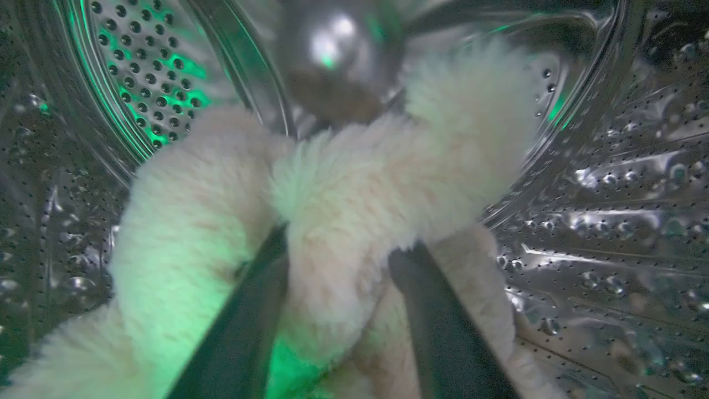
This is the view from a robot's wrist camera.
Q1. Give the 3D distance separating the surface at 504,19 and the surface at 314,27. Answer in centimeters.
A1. Approx. 18.6cm.

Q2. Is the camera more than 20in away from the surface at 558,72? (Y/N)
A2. N.

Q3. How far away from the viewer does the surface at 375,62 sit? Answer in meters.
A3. Approx. 0.261m.

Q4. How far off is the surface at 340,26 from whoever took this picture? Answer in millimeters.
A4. Approx. 241mm.

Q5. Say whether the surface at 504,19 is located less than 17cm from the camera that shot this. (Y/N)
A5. N.

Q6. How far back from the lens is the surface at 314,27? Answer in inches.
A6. Approx. 9.3in.

